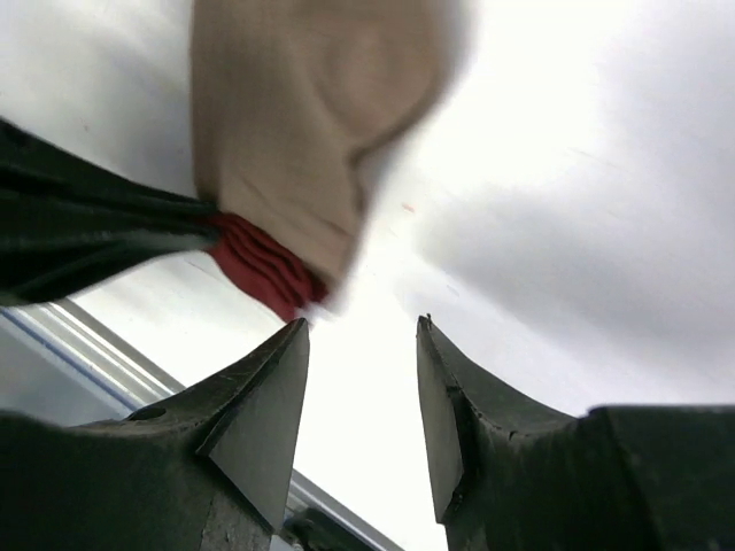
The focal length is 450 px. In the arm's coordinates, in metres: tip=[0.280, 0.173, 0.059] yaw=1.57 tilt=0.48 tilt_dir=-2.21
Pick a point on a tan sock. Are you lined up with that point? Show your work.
Tan sock: at (304, 85)
Spot straight below the gripper: (410, 256)
Offset right in the image ~ -0.040 m
Offset up in the image ~ 0.065 m
Image right, in the arm's axes = (cos(yaw), sin(yaw)) = (cos(1.57), sin(1.57)) = (0.001, 1.000)
Image up, in the arm's axes = (-sin(yaw), cos(yaw)) = (-1.000, 0.001)
Move = offset right * image right + offset up * image up = -0.040 * (0.001, 1.000) + 0.065 * (-1.000, 0.001) = (-0.065, -0.040) m
Goal = tip + move = (0.280, 0.173) + (-0.065, -0.040) = (0.215, 0.133) m
Distance to move = sqrt((-0.065)**2 + (-0.040)**2) = 0.076 m
Lined up (within 0.02 m)? 0.076 >= 0.02, so no
